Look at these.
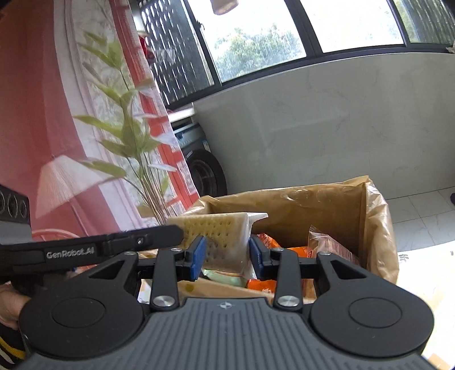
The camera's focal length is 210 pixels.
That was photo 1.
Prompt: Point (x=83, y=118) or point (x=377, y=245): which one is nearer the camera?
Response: point (x=377, y=245)

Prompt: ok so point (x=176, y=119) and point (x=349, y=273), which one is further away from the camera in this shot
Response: point (x=176, y=119)

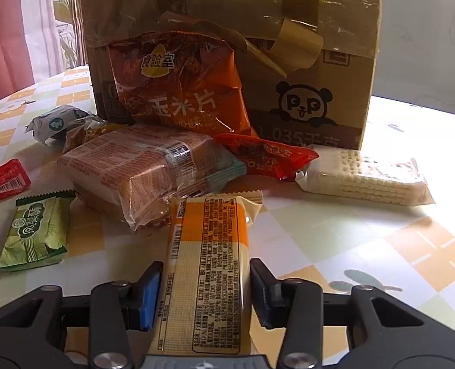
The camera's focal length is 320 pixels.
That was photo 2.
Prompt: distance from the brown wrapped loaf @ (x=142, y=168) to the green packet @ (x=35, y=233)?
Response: approximately 8.2 centimetres

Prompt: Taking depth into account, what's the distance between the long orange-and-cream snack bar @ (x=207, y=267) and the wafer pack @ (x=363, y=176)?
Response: approximately 15.0 centimetres

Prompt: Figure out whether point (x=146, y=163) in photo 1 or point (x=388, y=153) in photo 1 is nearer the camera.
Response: point (x=146, y=163) in photo 1

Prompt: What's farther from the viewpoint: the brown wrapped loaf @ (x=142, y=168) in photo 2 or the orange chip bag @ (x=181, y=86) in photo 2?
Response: the orange chip bag

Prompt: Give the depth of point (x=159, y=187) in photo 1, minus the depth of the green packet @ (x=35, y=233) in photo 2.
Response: 58.0 centimetres

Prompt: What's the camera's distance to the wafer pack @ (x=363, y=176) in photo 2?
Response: approximately 21.9 centimetres

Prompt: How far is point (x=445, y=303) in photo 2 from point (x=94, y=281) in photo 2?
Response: approximately 20.2 centimetres

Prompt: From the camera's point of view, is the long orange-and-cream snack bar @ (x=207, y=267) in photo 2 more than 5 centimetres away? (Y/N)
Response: Y

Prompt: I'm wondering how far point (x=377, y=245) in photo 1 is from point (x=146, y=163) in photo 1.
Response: approximately 71.2 centimetres

